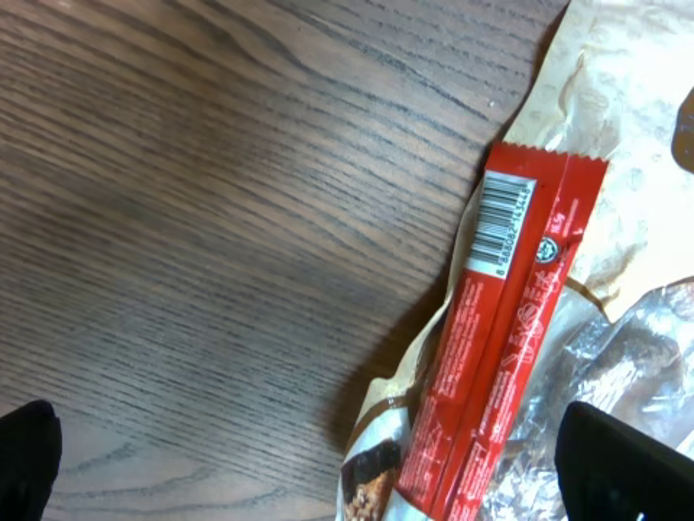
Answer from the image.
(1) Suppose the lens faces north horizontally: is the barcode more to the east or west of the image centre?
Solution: east
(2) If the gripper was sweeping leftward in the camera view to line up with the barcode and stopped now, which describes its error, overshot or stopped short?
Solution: overshot
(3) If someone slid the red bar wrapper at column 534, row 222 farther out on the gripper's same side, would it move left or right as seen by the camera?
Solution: right
